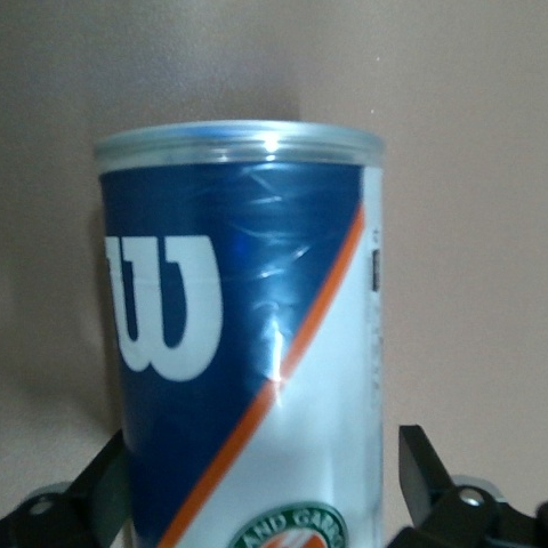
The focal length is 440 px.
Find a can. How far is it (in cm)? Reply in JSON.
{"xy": [243, 225], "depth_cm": 10.0}
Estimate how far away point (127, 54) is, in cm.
15.2
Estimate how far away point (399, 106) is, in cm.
18.3
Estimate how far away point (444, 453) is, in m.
0.21
